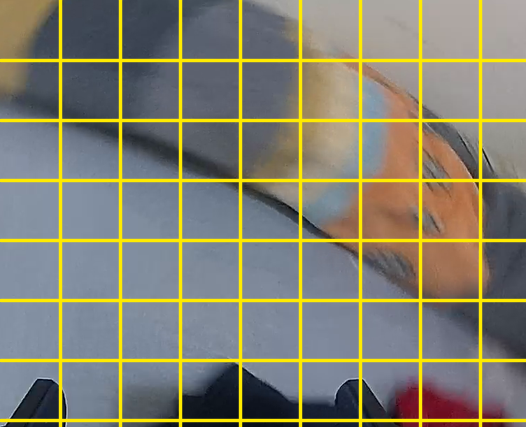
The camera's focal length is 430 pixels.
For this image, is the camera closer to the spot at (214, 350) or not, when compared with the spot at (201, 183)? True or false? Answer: true
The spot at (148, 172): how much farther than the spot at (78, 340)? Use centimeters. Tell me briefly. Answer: Just about 15.2 cm.
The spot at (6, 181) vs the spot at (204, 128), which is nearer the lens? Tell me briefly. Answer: the spot at (6, 181)
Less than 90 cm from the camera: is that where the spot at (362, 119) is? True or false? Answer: true
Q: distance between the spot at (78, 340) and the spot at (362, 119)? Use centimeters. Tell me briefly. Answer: 32.2 cm
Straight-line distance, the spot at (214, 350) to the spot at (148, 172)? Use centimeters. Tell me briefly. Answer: Somewhere around 18.2 cm.
